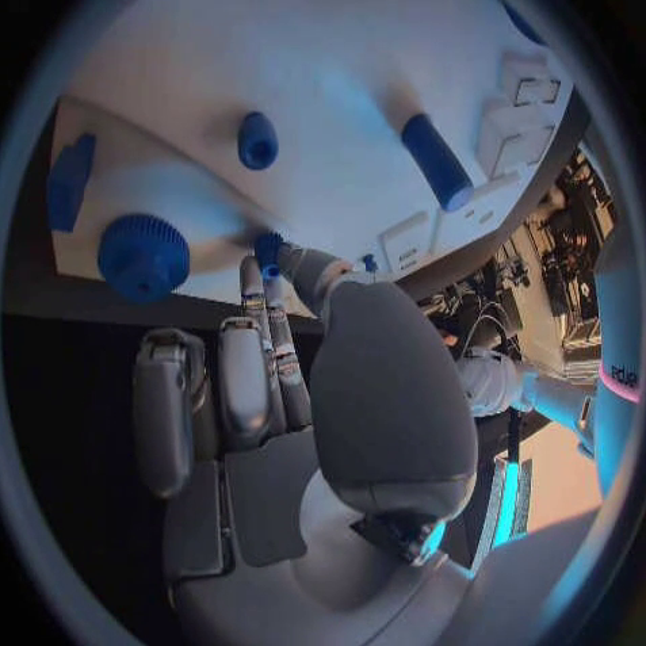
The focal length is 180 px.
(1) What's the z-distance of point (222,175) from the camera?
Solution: 6.2 cm
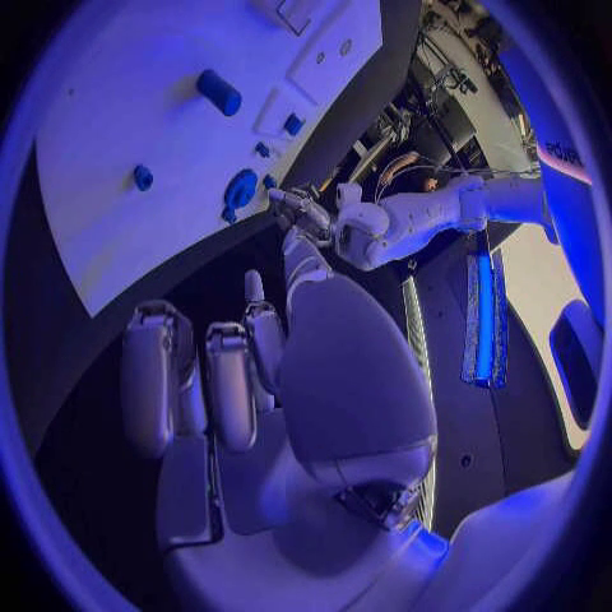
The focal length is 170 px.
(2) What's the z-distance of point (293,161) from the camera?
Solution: 32.5 cm
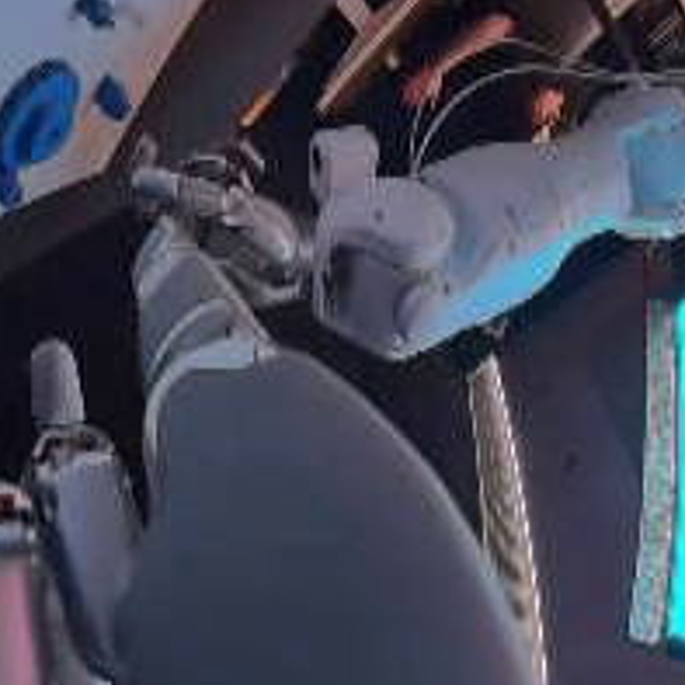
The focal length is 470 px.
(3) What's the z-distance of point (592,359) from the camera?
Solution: 227.9 cm
